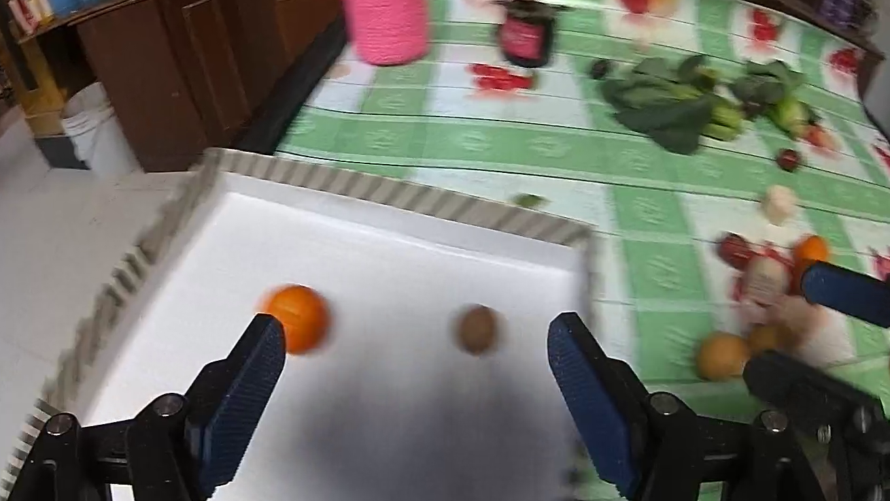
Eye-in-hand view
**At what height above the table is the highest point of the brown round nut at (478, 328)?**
0.7 inches

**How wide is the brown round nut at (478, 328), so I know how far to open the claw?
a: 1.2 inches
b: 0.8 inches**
b

